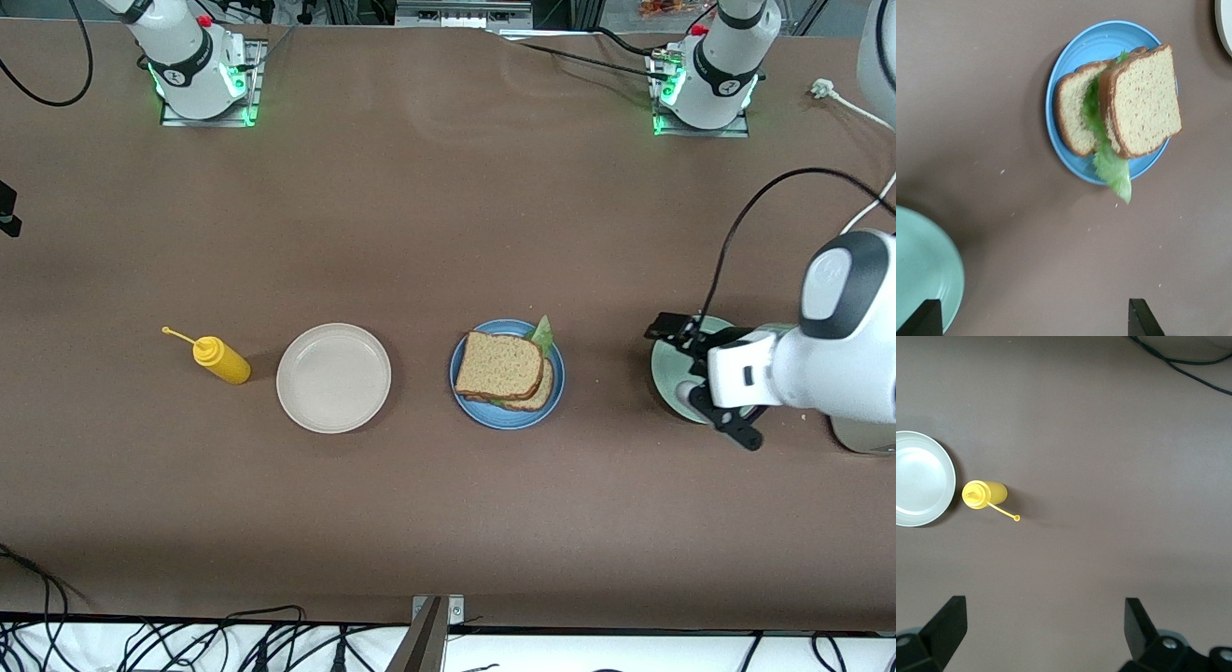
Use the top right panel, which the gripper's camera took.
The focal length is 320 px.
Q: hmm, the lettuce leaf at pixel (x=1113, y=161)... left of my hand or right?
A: right
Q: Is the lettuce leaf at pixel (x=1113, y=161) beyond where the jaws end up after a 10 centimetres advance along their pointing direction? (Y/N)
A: Y
